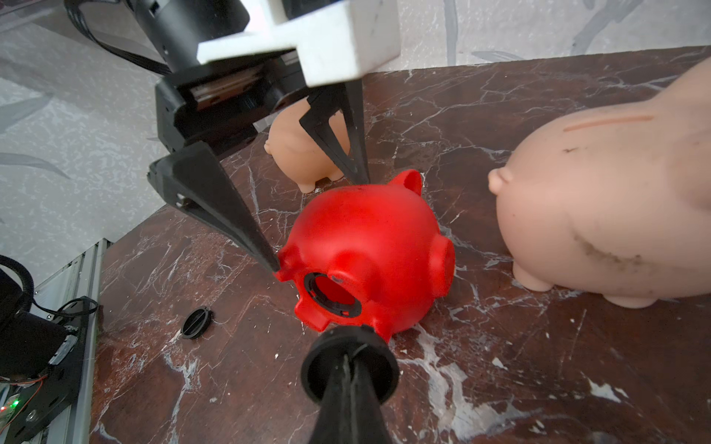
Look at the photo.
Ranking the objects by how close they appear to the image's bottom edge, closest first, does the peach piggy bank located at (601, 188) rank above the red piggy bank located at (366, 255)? no
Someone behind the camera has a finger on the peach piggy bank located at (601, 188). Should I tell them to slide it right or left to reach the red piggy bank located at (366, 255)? left
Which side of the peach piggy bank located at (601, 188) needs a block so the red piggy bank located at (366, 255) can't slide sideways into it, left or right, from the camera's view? left
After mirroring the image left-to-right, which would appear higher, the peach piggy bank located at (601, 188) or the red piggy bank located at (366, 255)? the peach piggy bank
